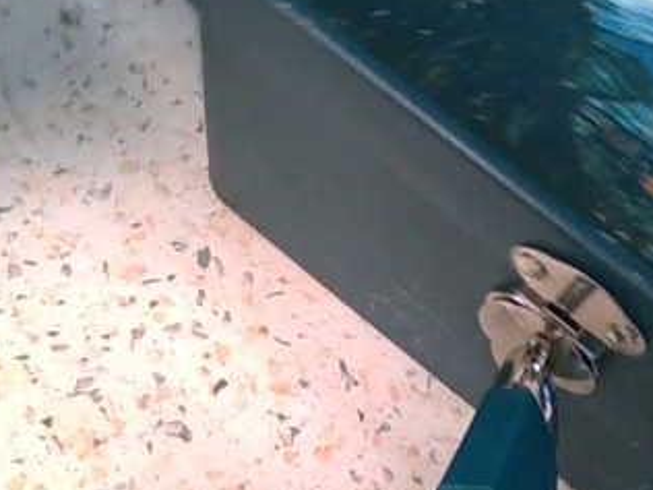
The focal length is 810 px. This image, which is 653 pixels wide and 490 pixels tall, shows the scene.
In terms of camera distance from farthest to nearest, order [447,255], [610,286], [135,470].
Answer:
[135,470] > [447,255] > [610,286]

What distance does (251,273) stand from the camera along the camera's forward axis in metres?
0.180

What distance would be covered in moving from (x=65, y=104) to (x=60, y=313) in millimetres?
52

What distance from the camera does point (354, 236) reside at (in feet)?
0.500

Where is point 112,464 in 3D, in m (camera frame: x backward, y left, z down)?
(-0.159, 0.041, 0.042)

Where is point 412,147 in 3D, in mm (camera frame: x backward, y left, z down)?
(-118, -13, -14)

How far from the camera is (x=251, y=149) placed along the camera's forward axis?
0.519 feet

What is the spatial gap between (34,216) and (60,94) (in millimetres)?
32

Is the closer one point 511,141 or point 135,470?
point 511,141

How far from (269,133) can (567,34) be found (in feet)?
0.179

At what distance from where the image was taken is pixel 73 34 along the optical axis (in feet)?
0.678

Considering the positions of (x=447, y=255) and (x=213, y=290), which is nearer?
(x=447, y=255)

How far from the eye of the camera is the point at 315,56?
0.122 meters

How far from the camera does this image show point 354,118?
0.409 ft

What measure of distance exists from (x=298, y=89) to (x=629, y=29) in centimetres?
5.2

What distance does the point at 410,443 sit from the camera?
0.541 feet

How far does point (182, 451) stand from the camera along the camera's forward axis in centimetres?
16.1

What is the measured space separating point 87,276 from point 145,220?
0.057ft

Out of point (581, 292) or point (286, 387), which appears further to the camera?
point (286, 387)

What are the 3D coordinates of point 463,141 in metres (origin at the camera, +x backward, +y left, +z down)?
(-0.113, -0.019, -0.014)

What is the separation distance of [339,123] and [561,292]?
0.043m

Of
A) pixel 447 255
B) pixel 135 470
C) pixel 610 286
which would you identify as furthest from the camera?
pixel 135 470

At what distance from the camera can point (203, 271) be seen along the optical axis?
180 millimetres
